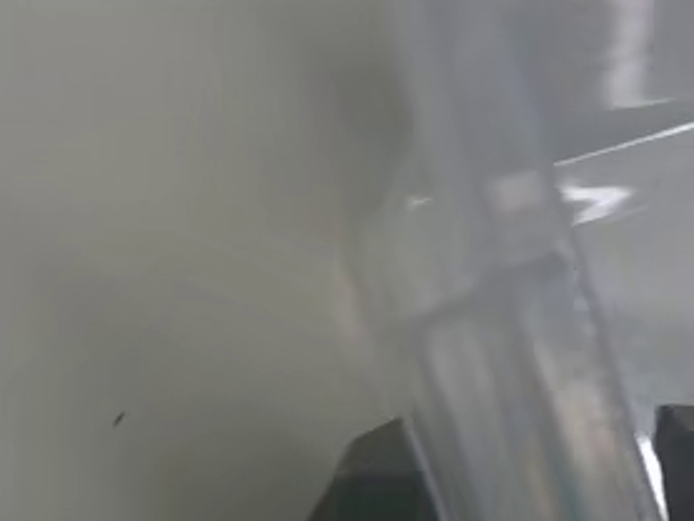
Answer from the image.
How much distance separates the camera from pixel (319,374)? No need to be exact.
119 millimetres

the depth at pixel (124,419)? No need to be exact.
116 millimetres

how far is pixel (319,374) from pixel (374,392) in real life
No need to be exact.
7 millimetres

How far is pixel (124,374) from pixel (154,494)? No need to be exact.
14 millimetres

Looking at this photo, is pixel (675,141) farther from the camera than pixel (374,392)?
yes

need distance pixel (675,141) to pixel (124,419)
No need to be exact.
84 millimetres

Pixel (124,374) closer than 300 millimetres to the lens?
yes

